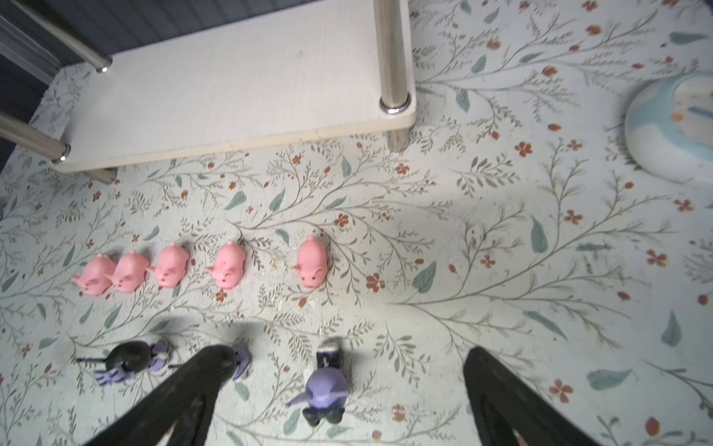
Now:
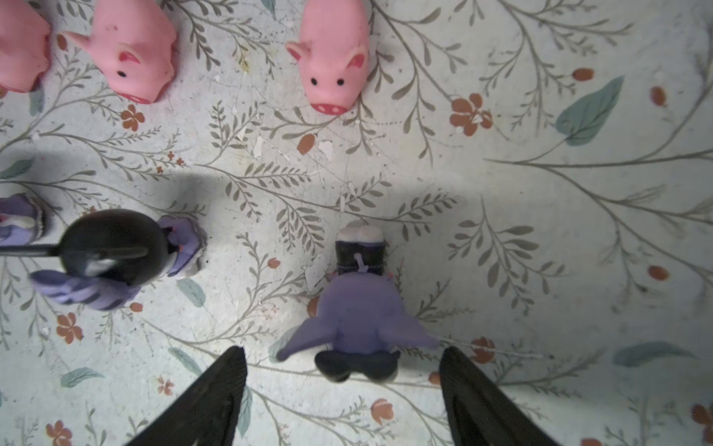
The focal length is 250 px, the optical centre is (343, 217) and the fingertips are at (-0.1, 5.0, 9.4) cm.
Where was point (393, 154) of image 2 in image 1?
[342, 304]
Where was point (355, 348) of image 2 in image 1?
[321, 404]
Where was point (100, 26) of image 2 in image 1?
[218, 262]
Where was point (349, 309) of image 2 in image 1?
[317, 383]
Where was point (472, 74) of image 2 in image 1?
[373, 264]
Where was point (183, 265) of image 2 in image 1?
[240, 373]
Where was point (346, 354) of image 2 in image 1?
[316, 409]
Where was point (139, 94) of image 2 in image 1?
[227, 286]
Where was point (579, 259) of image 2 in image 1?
[436, 351]
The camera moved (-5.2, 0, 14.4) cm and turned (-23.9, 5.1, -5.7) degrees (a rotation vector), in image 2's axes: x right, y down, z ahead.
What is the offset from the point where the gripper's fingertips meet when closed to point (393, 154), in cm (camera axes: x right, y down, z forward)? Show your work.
In image 1: (342, 304)
Lens distortion: small
Corrected for the turn = (342, 304) rotated by (23.9, -5.1, 5.7) degrees = (317, 195)
Parallax in x = 317 - 393 = -76 px
Pixels from centre = 317 - 343 = -26 px
Depth = (focal length * move right - pixels from centre * move ahead) / parallax = (250 * (-5.2) - (-26) * 14.4) / (-76) = (-1300 - (-374.4)) / (-76) = -925.6 / (-76) = 12.2 cm
Right of the camera ≈ 2.4 cm
Down from the camera ≈ -2.9 cm
Offset = (right, down, depth) - fingertips = (2.4, -2.9, 12.2) - (-0.1, 5.0, 9.4) = (2.5, -7.9, 2.8) cm
Is that point where the fingertips would close? no
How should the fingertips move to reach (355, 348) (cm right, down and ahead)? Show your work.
In image 1: (321, 404)
Lens distortion: small, but non-square pixels can throw off triangulation
Depth ≈ 9.0 cm
Right of the camera ≈ 0.4 cm
Down from the camera ≈ 4.4 cm
Offset = (right, down, depth) - fingertips = (0.4, 4.4, 9.0) - (-0.1, 5.0, 9.4) = (0.5, -0.6, -0.4) cm
Is that point where the fingertips would close? yes
